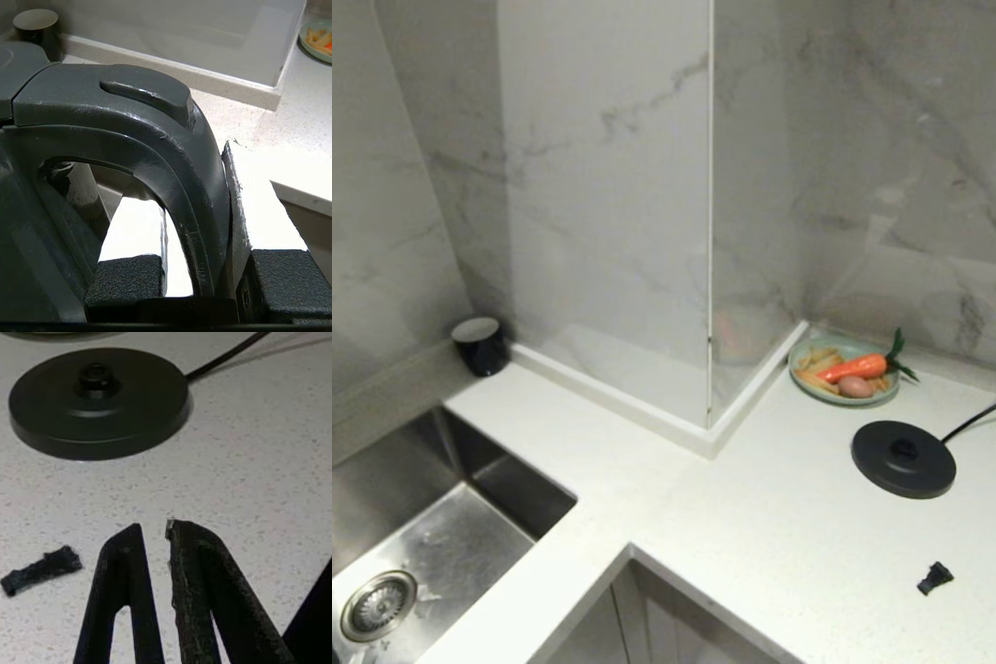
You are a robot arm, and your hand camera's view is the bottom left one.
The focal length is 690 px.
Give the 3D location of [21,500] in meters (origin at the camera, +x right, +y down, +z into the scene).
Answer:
(-0.101, 0.002, 0.472)

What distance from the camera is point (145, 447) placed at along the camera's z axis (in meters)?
0.51

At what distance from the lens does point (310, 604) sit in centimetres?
39.0

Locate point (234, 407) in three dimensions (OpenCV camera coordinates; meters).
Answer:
(0.051, -0.069, 0.554)

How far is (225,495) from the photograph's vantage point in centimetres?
47.1

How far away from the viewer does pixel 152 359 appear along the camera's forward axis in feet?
1.91

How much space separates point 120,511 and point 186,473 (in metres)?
0.06

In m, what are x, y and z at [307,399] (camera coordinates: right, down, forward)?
(0.109, -0.075, 0.559)

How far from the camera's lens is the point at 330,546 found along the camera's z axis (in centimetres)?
43.2

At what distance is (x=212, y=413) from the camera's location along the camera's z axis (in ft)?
1.80

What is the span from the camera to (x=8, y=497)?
1.555ft

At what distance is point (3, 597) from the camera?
0.40 meters

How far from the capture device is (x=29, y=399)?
54.4 cm
